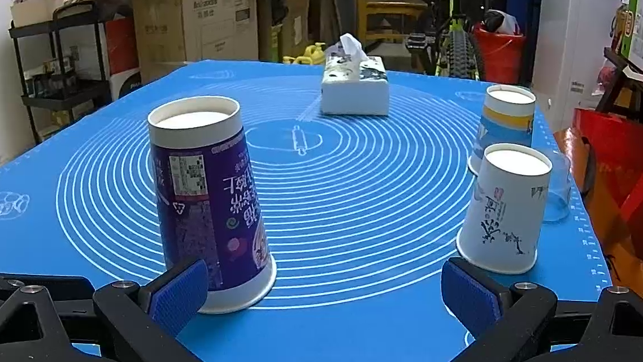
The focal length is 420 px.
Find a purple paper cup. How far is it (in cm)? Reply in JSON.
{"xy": [207, 206], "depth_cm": 22.6}
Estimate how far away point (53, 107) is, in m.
1.131
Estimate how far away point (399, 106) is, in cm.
59.2
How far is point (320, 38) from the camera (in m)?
2.161
